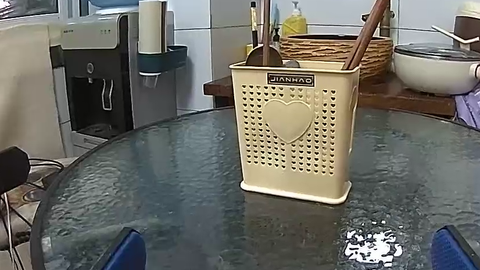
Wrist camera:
Please work out how wide the cream perforated utensil holder is.
13.3 centimeters.

what depth is the cream perforated utensil holder at
39.4 centimeters.

